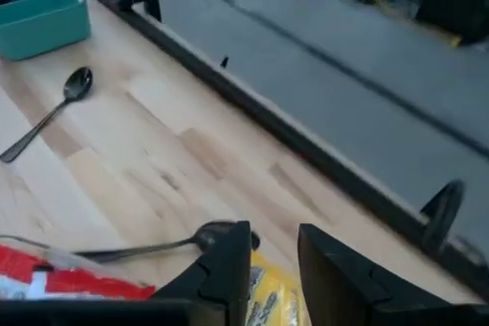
Sliding the camera sideways to get the red packet near <18, 282> out of the shot quickest, which way should it move, right or left?
right

From the camera's perspective, should a hand pushing the red packet near <18, 282> sideways away from the gripper start on its right or left side?
right

